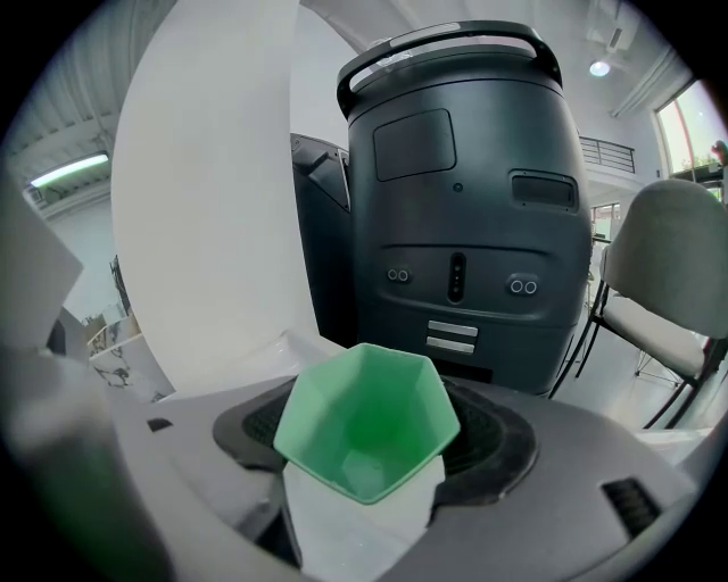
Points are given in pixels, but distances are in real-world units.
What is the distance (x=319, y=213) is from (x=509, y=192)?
1.794 feet

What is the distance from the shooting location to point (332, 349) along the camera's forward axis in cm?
19.7

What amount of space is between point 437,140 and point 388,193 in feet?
0.433

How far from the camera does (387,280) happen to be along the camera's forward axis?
0.370 m

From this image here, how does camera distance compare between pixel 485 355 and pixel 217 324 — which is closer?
pixel 217 324

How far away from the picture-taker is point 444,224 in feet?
0.882

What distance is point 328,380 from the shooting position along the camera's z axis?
0.092m

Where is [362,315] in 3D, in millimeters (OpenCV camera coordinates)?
(-11, 64, 449)

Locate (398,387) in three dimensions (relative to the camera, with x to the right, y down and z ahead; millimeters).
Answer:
(19, 58, 94)

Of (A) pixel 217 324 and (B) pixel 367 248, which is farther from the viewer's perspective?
(B) pixel 367 248

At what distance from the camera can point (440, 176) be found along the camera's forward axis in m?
0.244

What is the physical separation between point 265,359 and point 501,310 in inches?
14.75

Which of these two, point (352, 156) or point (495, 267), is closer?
point (495, 267)

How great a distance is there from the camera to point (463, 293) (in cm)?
28.6

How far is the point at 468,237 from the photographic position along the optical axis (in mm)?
254

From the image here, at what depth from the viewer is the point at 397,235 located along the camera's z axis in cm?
32.5

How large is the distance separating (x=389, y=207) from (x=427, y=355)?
12.80 inches

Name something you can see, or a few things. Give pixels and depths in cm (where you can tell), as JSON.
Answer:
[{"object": "tall dark machine", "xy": [455, 227], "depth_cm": 26.0}, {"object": "cup", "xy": [366, 431]}, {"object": "grey chair", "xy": [671, 273]}]
